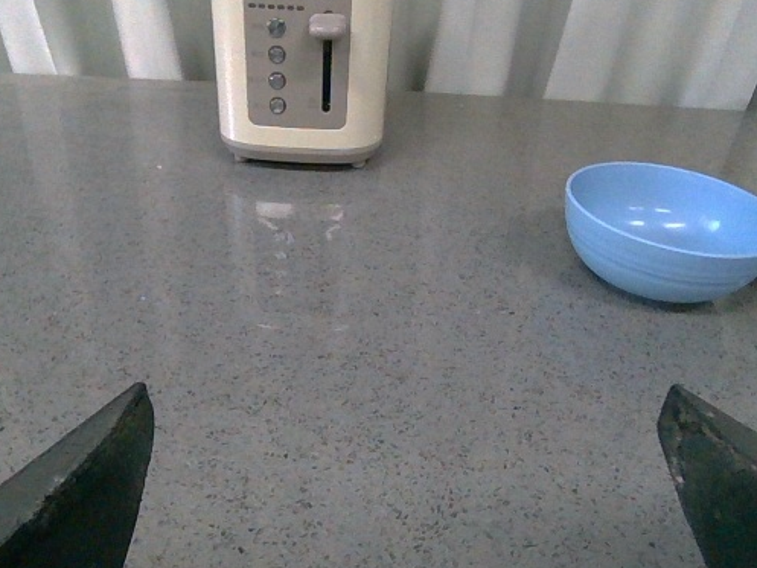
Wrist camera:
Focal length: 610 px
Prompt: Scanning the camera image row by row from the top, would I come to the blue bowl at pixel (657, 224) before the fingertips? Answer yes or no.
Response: yes

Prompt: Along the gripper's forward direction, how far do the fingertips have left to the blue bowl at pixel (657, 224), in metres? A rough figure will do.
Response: approx. 0.32 m

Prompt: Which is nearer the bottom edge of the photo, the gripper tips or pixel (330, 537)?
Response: pixel (330, 537)

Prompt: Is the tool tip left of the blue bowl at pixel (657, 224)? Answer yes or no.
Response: yes

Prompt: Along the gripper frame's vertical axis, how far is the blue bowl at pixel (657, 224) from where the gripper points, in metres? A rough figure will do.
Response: 0.12 m down

